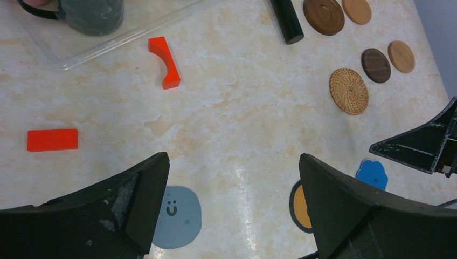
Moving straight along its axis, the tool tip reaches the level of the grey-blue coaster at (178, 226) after 24 mm.
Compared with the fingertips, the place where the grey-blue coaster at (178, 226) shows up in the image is lower.
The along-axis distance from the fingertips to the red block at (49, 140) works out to 93 mm.
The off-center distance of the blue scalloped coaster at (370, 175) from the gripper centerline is 283 mm to the right.
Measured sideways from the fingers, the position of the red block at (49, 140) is 227 mm to the left.
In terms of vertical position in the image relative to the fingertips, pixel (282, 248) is further down.
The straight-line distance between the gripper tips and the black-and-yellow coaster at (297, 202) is 296 mm.
